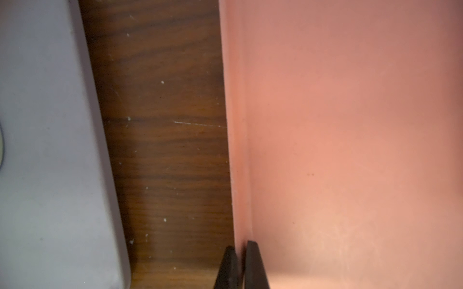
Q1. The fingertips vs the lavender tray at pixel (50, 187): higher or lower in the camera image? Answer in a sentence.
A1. The fingertips are lower in the camera image.

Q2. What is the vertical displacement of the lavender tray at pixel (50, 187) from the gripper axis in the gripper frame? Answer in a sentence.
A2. It's 2.0 cm up.

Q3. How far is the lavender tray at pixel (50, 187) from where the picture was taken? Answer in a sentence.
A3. That's 10.7 cm.

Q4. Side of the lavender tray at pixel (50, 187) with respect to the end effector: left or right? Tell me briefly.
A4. Left, judging by the image.

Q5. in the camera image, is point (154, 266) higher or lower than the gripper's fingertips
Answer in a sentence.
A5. In the camera image, point (154, 266) appears lower than the gripper's fingertips.

